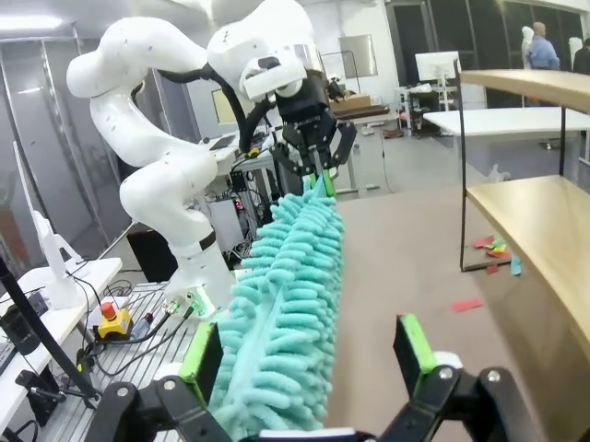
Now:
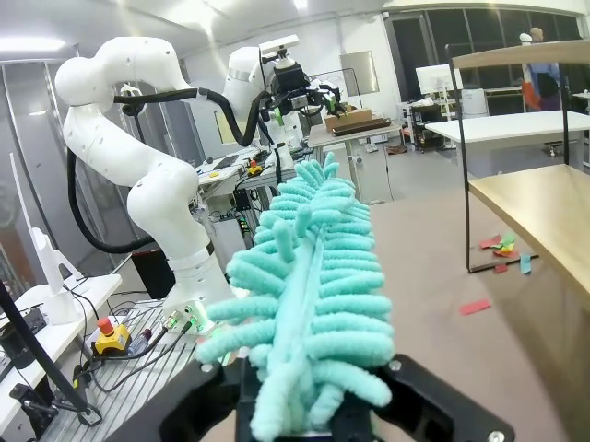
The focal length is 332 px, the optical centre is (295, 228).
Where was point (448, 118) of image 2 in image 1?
[446, 106]
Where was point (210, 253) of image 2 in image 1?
[213, 241]
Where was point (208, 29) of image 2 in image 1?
[208, 8]
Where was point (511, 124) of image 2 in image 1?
[508, 119]
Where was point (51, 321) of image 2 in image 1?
[52, 306]
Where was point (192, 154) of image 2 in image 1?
[186, 132]
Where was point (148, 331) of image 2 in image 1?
[150, 315]
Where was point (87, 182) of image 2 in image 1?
[81, 160]
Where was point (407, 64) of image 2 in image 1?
[407, 50]
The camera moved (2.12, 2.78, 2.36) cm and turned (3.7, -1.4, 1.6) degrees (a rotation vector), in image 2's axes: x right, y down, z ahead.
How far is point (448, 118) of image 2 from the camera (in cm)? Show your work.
In image 1: (446, 106)
Lens distortion: too large to triangulate
Estimated depth ≈ 476.7 cm
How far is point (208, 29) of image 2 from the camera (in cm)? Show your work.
In image 1: (208, 8)
Lens distortion: too large to triangulate
Estimated depth ≈ 397.1 cm
